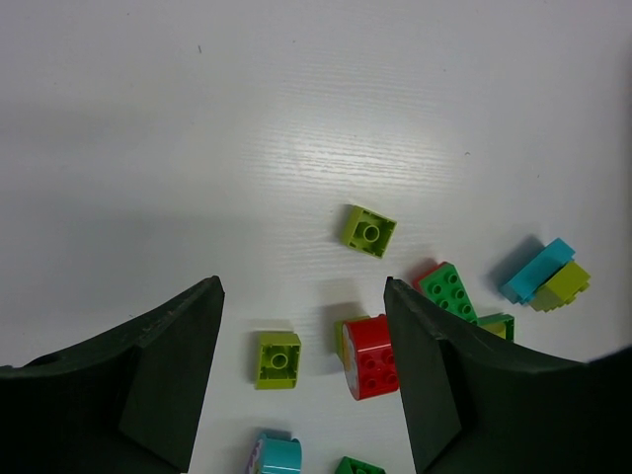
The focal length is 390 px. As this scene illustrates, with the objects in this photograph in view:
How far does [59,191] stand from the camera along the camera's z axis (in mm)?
256

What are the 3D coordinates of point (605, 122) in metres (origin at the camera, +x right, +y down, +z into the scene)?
(0.267, -0.107, 0.357)

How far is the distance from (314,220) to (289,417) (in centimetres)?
17.3

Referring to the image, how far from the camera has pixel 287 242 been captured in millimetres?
302

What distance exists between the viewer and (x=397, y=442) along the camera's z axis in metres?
0.370

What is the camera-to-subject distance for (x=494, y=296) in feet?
1.194

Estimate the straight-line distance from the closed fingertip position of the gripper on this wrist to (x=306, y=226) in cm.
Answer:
15.7

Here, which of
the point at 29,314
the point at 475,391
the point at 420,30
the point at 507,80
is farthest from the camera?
the point at 507,80

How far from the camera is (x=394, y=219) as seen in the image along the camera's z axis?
0.322 metres

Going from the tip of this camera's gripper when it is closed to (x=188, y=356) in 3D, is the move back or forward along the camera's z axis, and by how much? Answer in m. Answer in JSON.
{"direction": "back", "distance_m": 0.037}

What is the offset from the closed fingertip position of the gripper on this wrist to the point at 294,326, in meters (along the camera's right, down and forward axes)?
(-0.014, 0.055, 0.169)

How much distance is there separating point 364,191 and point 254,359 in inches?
6.45

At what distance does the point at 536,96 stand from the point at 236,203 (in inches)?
10.73

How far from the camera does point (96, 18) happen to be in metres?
0.242

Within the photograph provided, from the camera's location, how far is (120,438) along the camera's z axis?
75 millimetres

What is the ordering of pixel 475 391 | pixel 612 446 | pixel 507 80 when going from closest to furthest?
pixel 612 446 < pixel 475 391 < pixel 507 80

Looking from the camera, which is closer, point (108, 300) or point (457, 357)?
point (457, 357)

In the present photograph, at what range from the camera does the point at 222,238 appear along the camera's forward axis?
28.9cm

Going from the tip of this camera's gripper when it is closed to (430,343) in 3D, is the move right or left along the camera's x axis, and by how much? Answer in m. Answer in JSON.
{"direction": "right", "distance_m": 0.033}

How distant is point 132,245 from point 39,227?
59 millimetres

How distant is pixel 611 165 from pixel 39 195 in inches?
19.00

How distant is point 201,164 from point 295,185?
70 millimetres

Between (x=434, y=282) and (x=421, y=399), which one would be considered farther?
(x=434, y=282)

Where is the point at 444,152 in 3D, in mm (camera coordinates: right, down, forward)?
(104, -71, 321)

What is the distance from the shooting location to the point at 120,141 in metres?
0.259

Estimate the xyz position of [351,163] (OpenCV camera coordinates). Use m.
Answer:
(0.024, -0.058, 0.303)

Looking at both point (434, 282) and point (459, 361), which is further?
point (434, 282)
